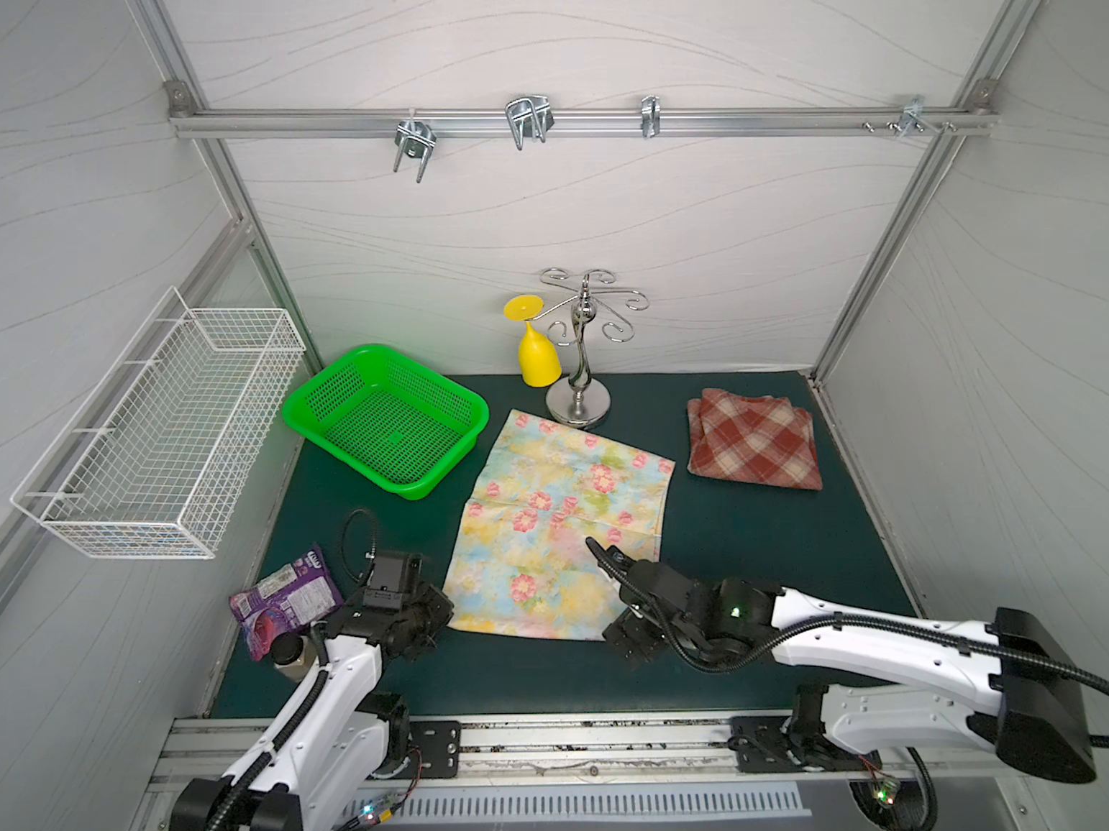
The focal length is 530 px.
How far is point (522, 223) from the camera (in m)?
0.959
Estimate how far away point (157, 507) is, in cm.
65.1
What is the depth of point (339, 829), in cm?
67.8
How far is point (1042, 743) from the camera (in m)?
0.418
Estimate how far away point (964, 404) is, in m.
0.852
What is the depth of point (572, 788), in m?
0.729
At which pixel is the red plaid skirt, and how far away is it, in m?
(760, 440), 1.089 m
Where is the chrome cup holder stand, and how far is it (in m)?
(582, 399), 1.169 m
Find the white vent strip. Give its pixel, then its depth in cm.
(416, 803), 71.3 cm
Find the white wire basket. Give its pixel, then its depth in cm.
(154, 461), 69.4 cm
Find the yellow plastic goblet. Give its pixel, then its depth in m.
(539, 358), 1.038 m
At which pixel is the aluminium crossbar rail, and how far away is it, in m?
(183, 120), 0.780 m
